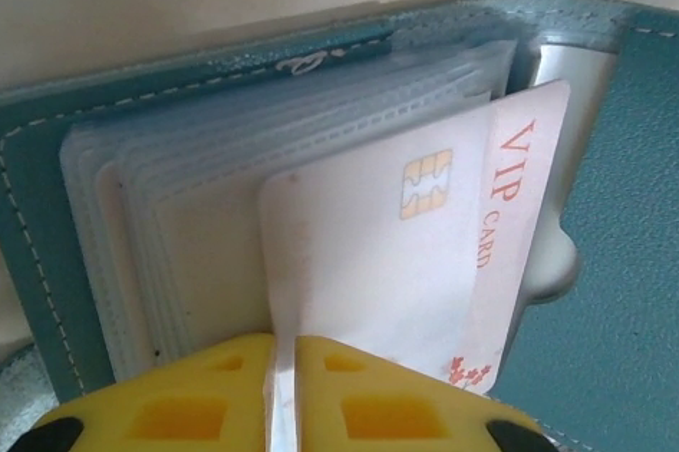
gripper advance to level with the white credit card at pixel column 528, row 115: 0.5 in
fingertip-to-white credit card at pixel column 528, row 115 lateral offset: Right: 1.5 in
tool-frame up/down offset to the card holder at pixel column 640, row 233: Up: 0.7 in
side offset from the fingertips to the card holder at pixel column 640, row 233: Right: 2.4 in
fingertip plane to the card holder at pixel column 640, row 233: 0.5 in
